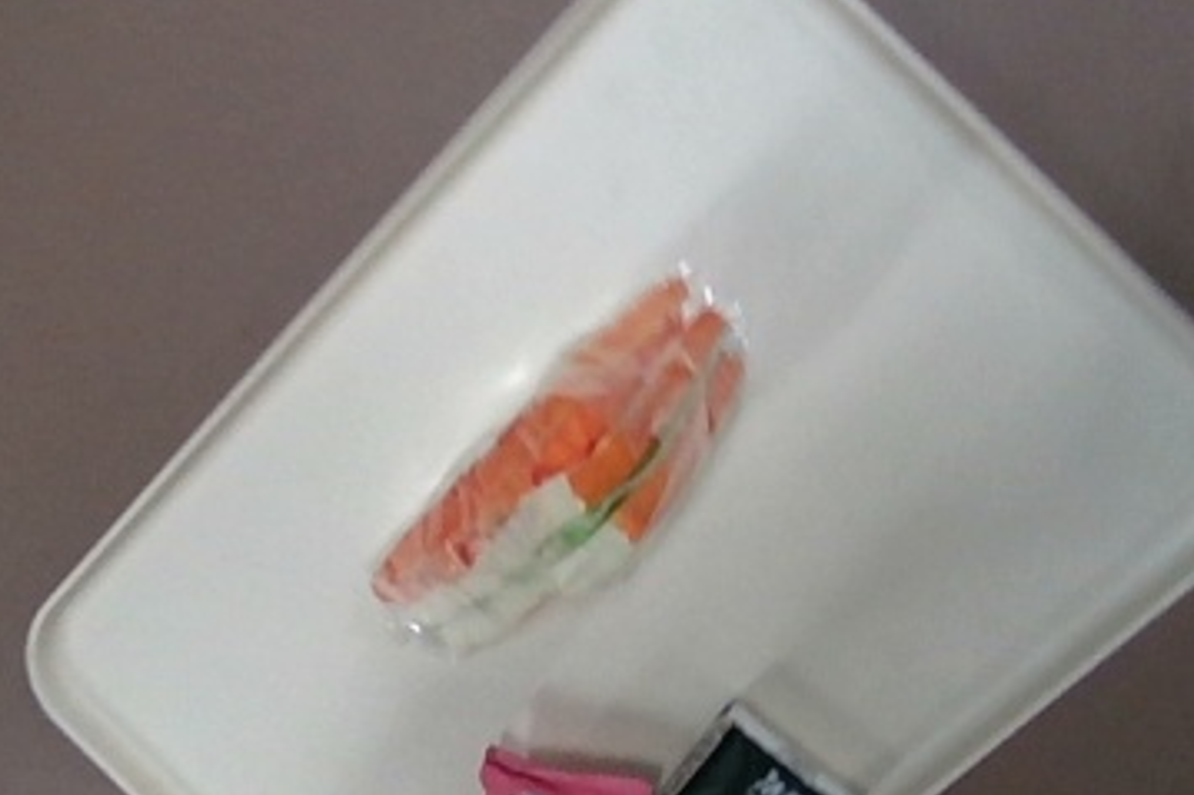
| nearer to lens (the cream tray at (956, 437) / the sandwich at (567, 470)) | the sandwich |
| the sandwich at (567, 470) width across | 51 millimeters |
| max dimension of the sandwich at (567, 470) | 146 millimeters |
